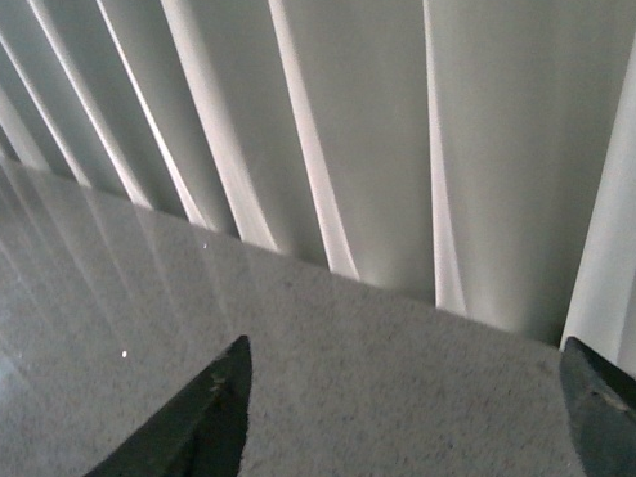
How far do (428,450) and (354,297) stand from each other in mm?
190

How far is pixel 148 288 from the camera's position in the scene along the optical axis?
2.050 ft

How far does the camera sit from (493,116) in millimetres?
342

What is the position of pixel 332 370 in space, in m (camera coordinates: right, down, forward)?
(0.014, 0.118, 0.456)

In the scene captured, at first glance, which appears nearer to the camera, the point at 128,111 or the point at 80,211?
the point at 128,111

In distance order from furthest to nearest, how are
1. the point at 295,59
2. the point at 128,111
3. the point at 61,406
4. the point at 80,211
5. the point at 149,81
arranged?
the point at 80,211
the point at 128,111
the point at 149,81
the point at 61,406
the point at 295,59

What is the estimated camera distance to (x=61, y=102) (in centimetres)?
81.6

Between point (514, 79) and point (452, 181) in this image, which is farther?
point (452, 181)

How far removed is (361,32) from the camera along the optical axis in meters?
0.391

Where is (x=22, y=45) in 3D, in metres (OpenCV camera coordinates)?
(-0.428, -0.281, 0.769)

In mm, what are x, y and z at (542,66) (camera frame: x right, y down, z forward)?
(149, -115, 328)

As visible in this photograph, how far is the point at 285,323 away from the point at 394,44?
11.18 inches

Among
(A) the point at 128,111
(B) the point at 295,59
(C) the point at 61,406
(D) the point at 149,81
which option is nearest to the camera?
(B) the point at 295,59

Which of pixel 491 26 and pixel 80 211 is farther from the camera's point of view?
pixel 80 211

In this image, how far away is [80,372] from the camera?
1.729 feet

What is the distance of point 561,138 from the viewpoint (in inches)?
13.97

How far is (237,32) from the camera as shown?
1.551 ft

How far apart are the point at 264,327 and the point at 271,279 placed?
77 mm

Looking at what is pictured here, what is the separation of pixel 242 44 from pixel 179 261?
295mm

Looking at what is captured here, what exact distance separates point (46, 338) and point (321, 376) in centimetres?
32.8

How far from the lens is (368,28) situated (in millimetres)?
388

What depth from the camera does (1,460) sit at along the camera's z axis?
1.488ft

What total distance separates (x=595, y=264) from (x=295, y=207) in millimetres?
326
